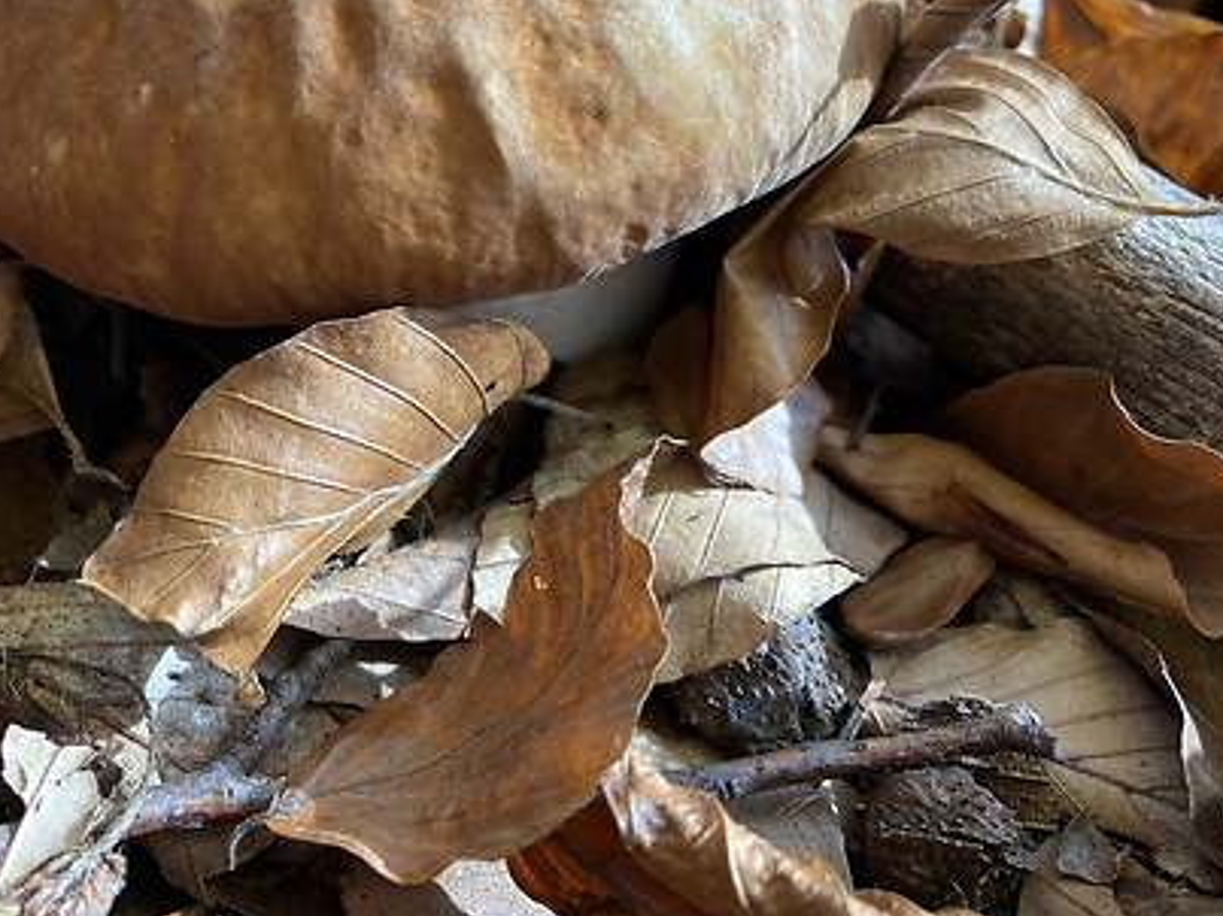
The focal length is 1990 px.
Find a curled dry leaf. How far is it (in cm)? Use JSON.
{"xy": [924, 201], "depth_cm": 26.5}
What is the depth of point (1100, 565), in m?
0.272
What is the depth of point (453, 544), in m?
0.270
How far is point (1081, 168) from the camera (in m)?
0.267
